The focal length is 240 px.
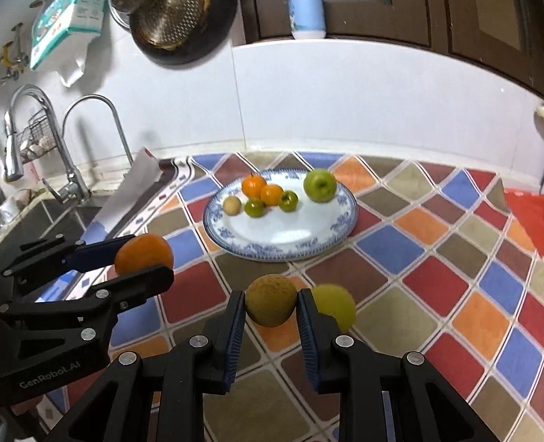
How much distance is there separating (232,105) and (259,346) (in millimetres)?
398

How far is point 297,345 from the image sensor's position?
18.9 cm

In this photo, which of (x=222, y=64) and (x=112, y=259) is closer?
(x=112, y=259)

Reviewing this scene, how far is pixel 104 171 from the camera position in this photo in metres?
0.566

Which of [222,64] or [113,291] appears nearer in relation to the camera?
[113,291]

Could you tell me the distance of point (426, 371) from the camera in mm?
55

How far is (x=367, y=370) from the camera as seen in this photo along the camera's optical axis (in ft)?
0.196

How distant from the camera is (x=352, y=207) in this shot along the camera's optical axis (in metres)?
0.321

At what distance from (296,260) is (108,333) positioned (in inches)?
8.54

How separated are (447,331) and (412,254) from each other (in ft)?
0.355

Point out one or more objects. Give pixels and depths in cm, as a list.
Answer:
- small brownish-yellow fruit (270, 300): 10.7 cm

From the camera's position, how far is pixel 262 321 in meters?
0.108

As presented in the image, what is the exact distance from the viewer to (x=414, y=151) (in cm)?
37.5

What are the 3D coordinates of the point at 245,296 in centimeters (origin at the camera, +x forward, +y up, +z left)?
(11.5, -3.7, 1.3)

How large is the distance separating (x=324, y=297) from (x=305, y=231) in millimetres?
136

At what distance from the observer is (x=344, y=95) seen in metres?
0.356

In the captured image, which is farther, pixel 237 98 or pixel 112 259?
pixel 237 98

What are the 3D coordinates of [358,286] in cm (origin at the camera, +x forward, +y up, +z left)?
(23.2, -6.7, -9.0)
